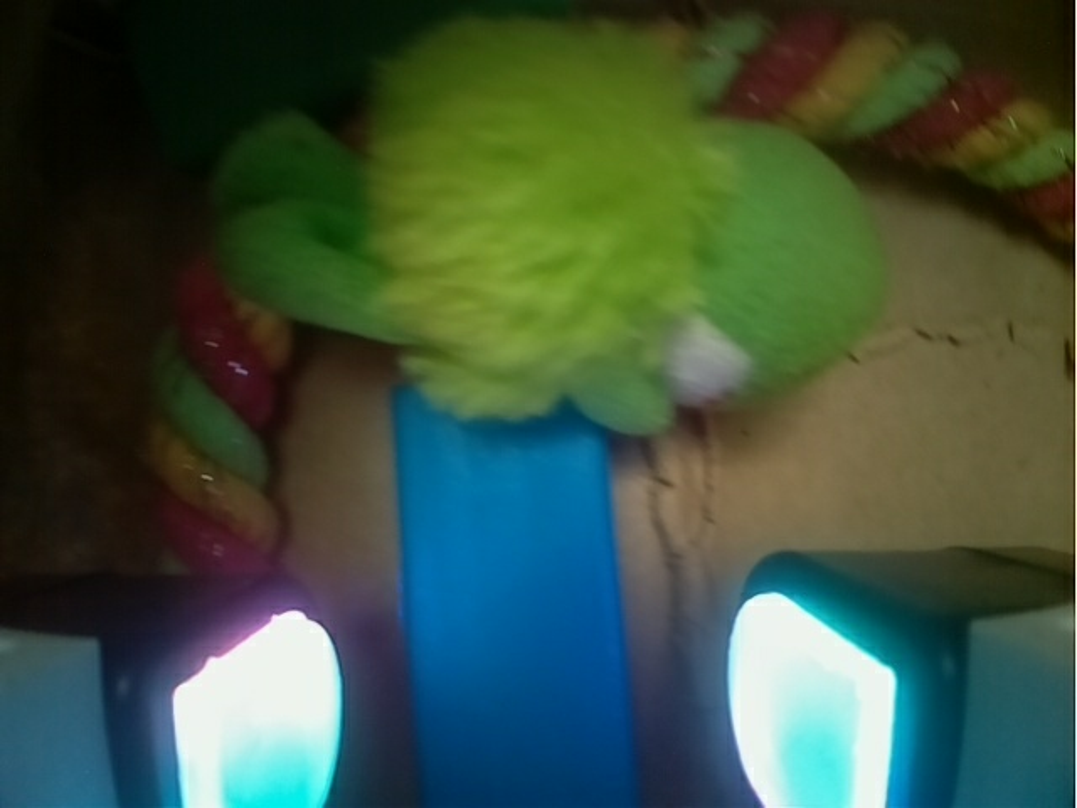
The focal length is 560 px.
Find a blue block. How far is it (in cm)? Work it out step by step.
Pixel: (507, 517)
Endpoints: (405, 605), (618, 589)
Apparent size = √((618 - 405)² + (605 - 589)²) = 214 px
Real size ≈ 3.2 cm
Distance = focal length · real size / apparent size = 560 · 3.2 / 214 = 8.4 cm
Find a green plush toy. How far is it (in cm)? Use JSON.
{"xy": [556, 234], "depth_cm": 5.2}
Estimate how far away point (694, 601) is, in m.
0.098
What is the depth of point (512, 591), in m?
0.081
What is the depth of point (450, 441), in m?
0.083
